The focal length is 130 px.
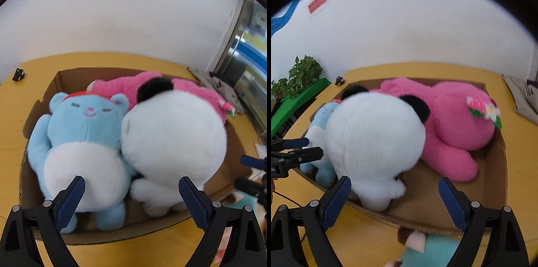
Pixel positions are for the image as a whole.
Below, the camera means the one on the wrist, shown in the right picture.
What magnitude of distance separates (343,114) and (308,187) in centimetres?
26.9

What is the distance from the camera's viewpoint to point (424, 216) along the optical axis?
18.7cm

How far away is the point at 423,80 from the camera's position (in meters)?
0.353

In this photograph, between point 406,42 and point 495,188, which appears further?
point 406,42

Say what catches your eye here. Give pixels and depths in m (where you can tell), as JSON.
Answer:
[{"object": "grey bag", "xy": [533, 103]}, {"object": "potted plant", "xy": [299, 76], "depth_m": 0.759}, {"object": "yellow table", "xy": [527, 164]}, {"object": "pink plush", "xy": [451, 127], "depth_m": 0.216}, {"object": "teal plush", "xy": [426, 250]}, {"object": "panda", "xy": [373, 148], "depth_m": 0.148}]

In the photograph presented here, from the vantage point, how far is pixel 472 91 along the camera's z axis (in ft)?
0.660

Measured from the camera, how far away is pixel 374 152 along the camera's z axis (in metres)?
0.148

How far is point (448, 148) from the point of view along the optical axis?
0.751 feet

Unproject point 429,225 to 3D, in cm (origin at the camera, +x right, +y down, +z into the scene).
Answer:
(4.7, 15.6, 17.4)

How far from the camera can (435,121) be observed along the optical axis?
236mm

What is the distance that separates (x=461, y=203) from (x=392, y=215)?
173 mm

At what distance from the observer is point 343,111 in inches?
6.29

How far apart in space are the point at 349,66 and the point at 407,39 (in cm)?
53.1

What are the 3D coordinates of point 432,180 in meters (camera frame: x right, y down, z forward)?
(0.054, 0.089, 0.231)

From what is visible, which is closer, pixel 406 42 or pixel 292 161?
pixel 292 161

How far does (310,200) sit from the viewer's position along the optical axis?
0.229 metres

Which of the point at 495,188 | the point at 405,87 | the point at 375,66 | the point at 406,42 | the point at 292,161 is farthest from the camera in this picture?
the point at 375,66

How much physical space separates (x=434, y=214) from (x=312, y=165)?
0.885 feet
